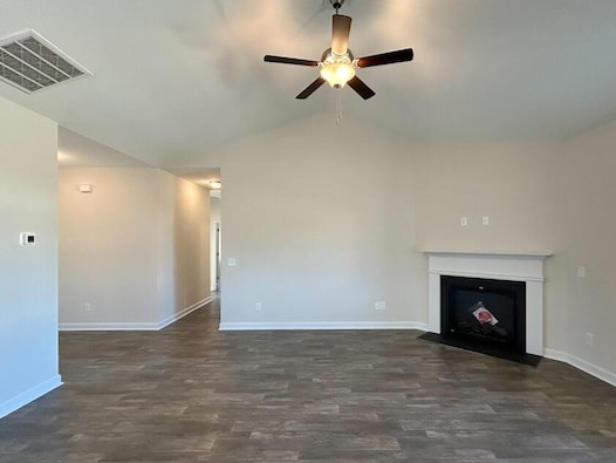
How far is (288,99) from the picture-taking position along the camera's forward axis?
5.03m

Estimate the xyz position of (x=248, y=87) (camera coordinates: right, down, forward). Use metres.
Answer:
(-0.70, -1.72, 4.40)

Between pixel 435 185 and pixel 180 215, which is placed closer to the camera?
pixel 435 185

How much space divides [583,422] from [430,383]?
1252 mm

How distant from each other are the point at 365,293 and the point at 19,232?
4.40 m

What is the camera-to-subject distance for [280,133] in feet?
19.4

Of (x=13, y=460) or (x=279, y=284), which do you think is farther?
(x=279, y=284)

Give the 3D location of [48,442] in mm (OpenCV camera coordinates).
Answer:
(-1860, 1518, 2641)

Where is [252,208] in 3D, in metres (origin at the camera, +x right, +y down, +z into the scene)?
(-0.89, -0.37, 5.92)

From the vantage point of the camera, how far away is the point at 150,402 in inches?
128

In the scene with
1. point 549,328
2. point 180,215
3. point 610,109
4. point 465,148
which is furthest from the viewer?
point 180,215

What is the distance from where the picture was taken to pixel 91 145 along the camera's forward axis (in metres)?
4.54

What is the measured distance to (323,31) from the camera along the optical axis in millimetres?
3604

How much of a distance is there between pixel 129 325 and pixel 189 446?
12.8ft

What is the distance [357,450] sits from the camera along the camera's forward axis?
2.43 meters

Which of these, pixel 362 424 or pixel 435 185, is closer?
pixel 362 424

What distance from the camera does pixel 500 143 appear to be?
16.1 feet

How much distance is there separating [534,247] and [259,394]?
386 cm

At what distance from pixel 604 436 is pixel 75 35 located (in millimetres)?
4816

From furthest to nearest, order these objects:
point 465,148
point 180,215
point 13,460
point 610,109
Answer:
point 180,215, point 465,148, point 610,109, point 13,460

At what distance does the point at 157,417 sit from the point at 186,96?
3227mm

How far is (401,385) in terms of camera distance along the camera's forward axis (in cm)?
354

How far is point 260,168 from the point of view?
5918 mm
